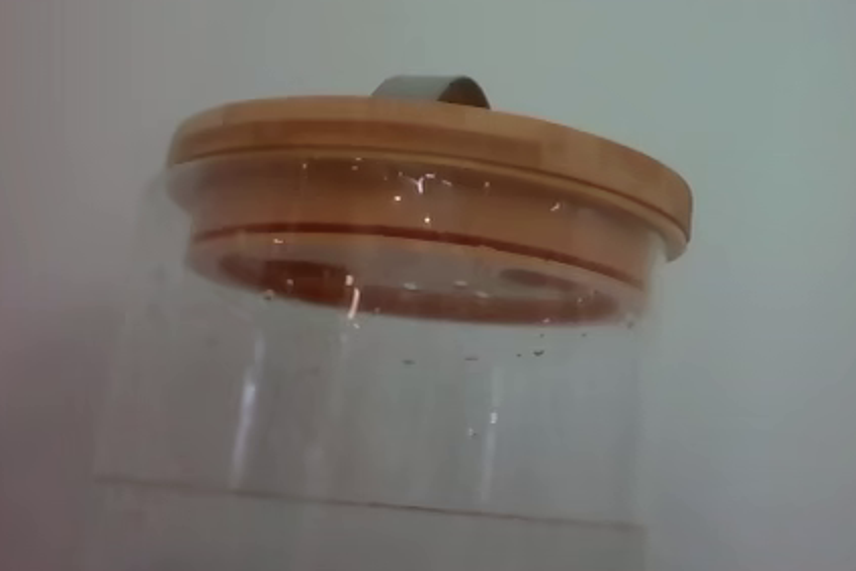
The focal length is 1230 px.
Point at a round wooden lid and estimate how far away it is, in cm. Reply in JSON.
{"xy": [387, 124], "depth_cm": 27.1}
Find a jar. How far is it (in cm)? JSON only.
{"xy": [379, 373], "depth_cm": 29.8}
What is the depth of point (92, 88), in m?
0.50
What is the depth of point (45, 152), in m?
0.49
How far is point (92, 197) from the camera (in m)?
0.49
